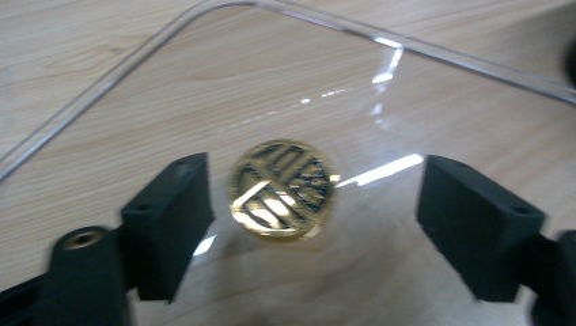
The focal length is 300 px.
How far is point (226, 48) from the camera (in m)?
0.174
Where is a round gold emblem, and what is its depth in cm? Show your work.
Position in the image: (283, 188)
Opposite edges: (232, 178), (332, 202)
Size in the image = √((332 - 232)² + (202 - 178)²) = 103 px
True size ≈ 3.1 cm
Depth = focal length × true size / size in the image = 300 × 3.1 / 103 = 9.0 cm
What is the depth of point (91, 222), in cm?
12.1
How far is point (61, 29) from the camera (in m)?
0.191
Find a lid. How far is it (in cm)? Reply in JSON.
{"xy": [408, 87], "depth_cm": 15.3}
